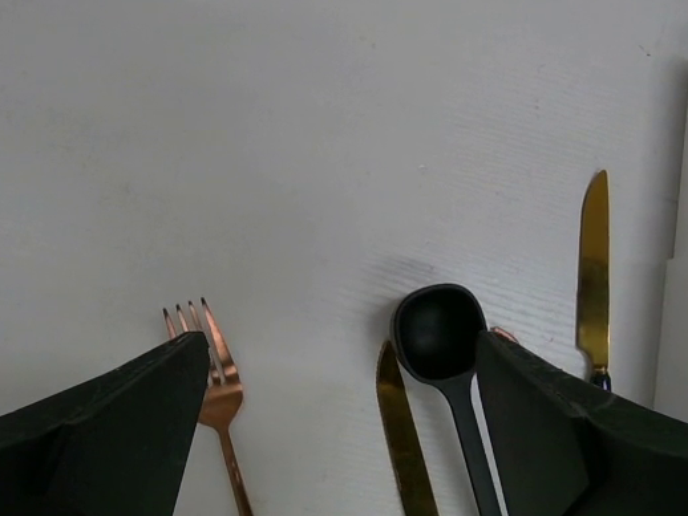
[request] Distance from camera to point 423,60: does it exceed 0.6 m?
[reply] No.
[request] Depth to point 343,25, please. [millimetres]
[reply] 301 mm.
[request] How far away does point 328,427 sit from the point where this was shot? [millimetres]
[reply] 252 mm.
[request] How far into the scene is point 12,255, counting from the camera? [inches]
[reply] 10.0 in.
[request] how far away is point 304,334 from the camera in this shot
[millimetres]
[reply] 261 mm.
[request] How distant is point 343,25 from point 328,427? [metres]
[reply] 0.221 m.
